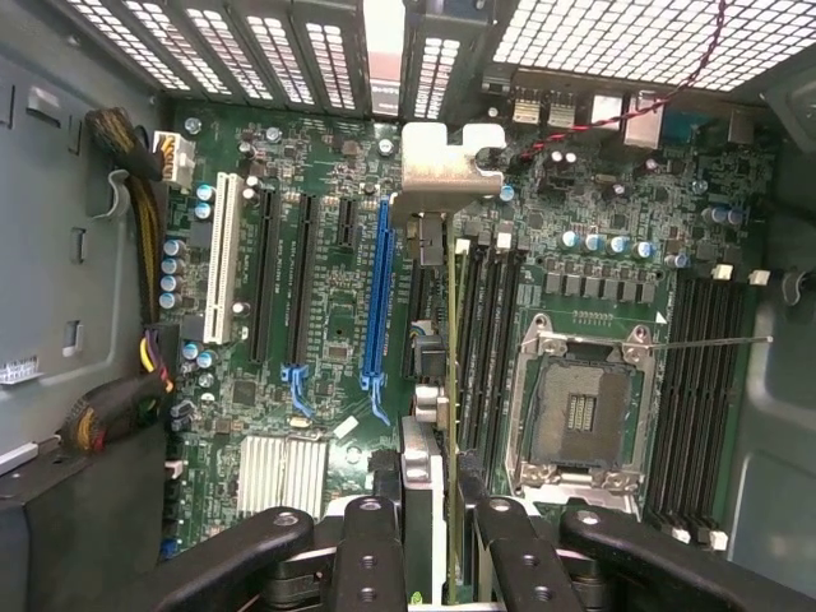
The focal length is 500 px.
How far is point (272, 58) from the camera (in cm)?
19.7
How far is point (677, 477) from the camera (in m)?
0.28
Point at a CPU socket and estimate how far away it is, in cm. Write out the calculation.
Pixel: (582, 408)
Edge pixels: (512, 405), (647, 421)
Apparent size = sqrt((647 - 512)^2 + (421 - 405)^2) = 136 px
Physical size: about 7.7 cm
Distance = focal length * physical size / apparent size = 500 * 7.7 / 136 = 28.3 cm
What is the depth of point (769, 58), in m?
0.20
